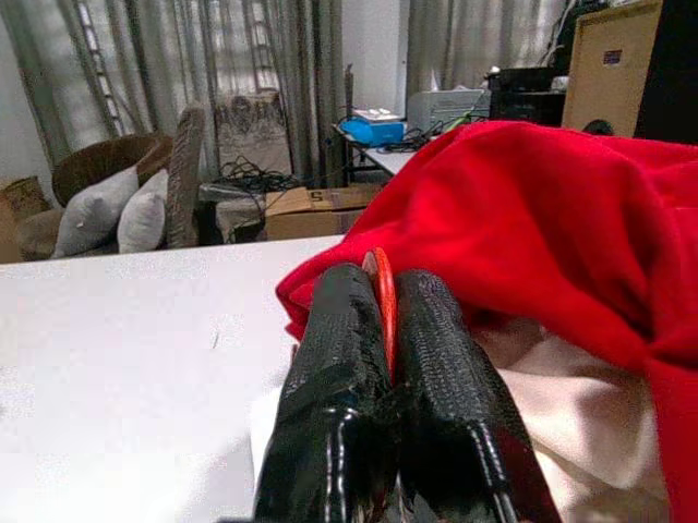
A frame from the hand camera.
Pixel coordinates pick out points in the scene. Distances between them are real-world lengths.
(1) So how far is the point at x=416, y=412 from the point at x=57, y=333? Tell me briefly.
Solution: approx 0.512 m
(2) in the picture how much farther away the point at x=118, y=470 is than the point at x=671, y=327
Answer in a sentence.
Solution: I'd say 0.152 m.
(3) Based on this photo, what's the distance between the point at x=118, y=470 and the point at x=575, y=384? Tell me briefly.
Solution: approx 0.295 m
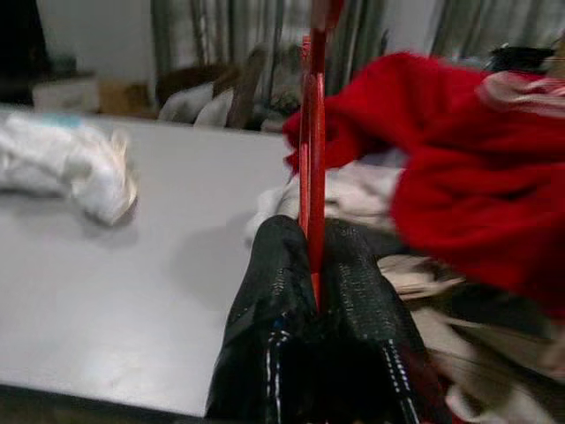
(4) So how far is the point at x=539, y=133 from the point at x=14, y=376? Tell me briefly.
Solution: approx 0.402 m
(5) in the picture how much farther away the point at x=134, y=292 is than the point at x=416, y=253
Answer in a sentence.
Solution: I'd say 0.081 m.
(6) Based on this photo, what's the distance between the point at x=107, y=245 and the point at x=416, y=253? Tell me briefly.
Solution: approx 0.339 m
